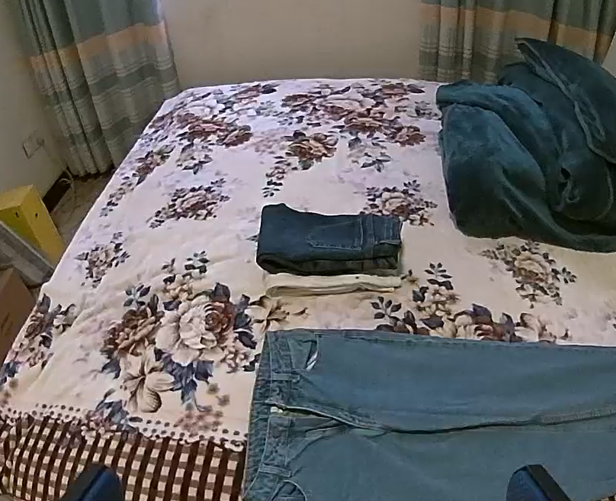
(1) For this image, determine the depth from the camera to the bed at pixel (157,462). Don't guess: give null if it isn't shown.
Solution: ~69 centimeters.
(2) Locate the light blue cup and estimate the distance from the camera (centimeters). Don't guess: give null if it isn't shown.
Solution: null
